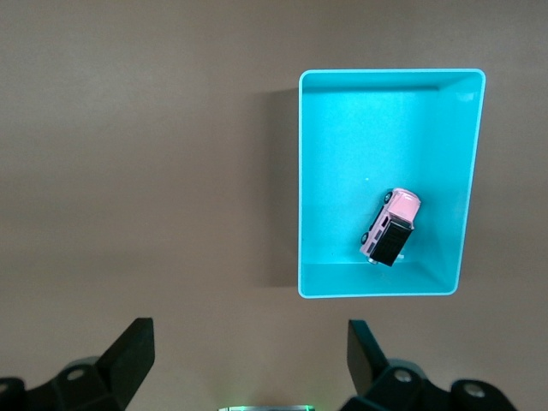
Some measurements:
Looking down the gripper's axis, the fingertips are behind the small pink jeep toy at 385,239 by 0.360 metres.
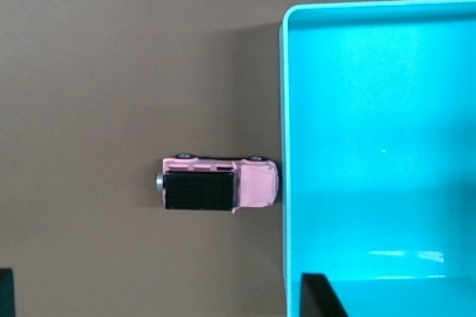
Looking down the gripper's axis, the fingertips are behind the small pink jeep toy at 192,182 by 0.336 metres.
